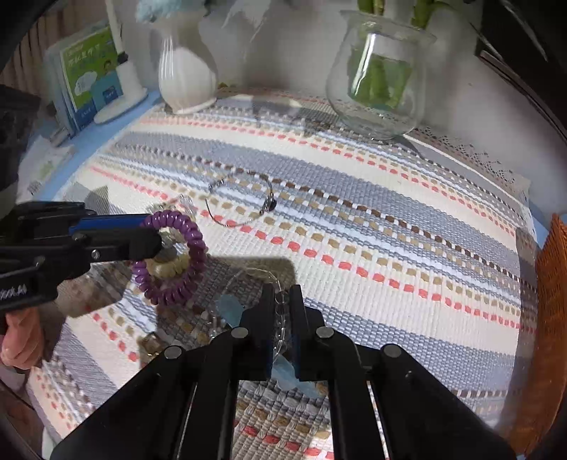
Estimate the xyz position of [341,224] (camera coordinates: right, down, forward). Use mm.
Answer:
(46, -9, 167)

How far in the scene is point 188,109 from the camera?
272mm

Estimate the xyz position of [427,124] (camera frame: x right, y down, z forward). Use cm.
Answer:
(23.1, -17.9, 25.8)

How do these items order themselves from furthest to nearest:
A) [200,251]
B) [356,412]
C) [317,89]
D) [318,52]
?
1. [317,89]
2. [318,52]
3. [200,251]
4. [356,412]

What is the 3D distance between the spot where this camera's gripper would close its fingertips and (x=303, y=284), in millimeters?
17

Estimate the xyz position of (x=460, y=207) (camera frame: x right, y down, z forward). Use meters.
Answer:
(0.196, -0.031, 0.179)

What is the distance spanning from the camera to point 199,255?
0.112 metres

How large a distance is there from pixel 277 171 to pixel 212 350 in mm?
167

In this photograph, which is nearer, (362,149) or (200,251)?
(200,251)

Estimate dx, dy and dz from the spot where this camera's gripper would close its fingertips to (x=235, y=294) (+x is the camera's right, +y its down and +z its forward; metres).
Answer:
(-0.032, 0.002, 0.007)

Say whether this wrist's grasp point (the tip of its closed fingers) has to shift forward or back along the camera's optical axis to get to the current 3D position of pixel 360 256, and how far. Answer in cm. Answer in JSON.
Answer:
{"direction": "forward", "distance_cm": 2.2}

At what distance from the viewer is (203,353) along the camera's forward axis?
0.225 ft

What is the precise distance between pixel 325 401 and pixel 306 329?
63mm

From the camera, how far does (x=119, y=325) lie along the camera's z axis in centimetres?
11.7

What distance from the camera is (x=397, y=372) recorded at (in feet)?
0.177

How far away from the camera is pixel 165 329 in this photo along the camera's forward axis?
120 millimetres

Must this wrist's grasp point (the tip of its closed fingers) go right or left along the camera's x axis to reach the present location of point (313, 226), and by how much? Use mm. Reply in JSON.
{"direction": "right", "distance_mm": 23}

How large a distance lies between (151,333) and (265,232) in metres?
0.112

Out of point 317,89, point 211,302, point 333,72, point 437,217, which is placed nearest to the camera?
point 211,302

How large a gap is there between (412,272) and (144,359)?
0.661 feet

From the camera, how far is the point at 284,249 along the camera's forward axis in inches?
6.06

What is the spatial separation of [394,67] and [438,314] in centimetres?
23.7

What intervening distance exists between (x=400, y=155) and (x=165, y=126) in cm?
32.6

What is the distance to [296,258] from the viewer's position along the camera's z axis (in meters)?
0.150

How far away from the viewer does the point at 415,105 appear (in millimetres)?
196

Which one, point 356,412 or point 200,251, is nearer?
point 356,412

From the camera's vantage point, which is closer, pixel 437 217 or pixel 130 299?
pixel 130 299
